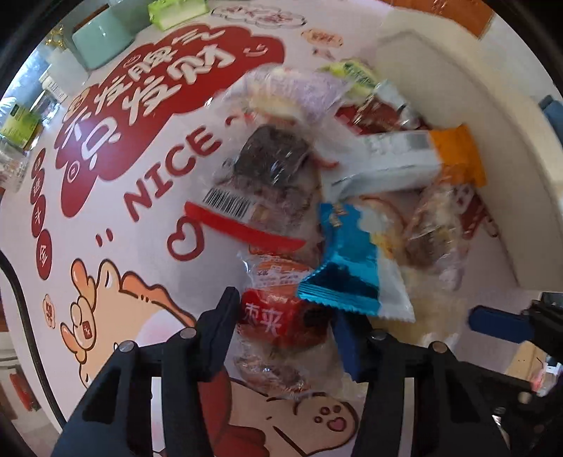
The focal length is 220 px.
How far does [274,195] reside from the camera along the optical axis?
0.135 meters

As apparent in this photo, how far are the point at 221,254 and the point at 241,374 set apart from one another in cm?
8.0

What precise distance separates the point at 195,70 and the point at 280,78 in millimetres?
136

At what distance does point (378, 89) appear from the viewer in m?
0.131

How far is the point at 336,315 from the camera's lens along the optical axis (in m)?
0.093

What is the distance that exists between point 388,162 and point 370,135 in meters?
0.023

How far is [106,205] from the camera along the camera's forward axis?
143mm

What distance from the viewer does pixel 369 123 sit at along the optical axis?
143 millimetres

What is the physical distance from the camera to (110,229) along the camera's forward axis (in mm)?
138

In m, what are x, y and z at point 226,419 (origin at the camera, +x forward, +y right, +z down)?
(0.111, -0.038, 0.130)

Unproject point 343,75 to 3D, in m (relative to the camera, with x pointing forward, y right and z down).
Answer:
(0.146, 0.056, -0.144)

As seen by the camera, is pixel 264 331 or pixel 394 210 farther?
pixel 394 210

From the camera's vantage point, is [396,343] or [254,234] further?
[254,234]

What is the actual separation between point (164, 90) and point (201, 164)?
4.90 inches

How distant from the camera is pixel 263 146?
0.127m

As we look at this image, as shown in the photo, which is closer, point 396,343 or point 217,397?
point 396,343

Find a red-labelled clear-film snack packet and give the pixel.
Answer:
[278,316]

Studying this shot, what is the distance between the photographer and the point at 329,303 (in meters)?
0.083
